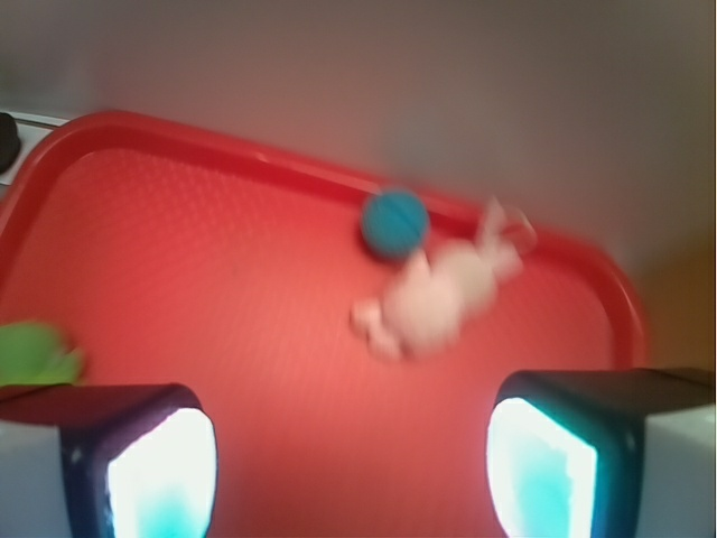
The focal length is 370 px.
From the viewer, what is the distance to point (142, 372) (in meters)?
0.208

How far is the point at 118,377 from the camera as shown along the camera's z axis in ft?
0.673

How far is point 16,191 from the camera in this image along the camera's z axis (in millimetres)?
219

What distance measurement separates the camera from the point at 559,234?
0.257 meters

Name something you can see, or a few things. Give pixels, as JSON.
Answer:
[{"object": "bunny", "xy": [441, 294]}, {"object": "ball", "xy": [394, 224]}]

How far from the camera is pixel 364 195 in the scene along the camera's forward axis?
0.252 meters
